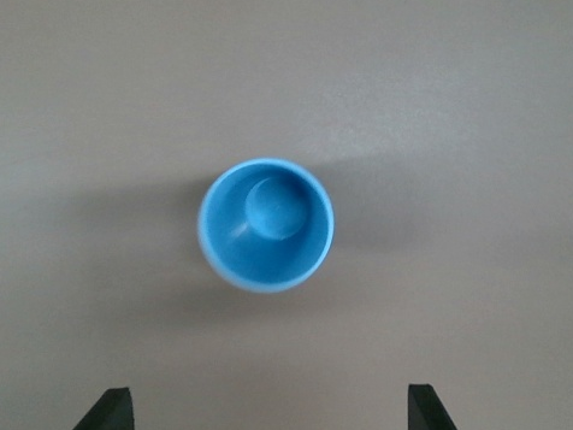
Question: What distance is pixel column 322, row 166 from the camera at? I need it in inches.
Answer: ~15 in

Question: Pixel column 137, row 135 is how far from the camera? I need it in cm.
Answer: ~38 cm

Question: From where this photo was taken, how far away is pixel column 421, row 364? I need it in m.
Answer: ~0.40 m

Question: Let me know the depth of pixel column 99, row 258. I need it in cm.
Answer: ~40 cm

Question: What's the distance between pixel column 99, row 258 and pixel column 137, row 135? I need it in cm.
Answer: ~11 cm

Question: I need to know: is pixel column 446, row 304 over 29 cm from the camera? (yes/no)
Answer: Yes

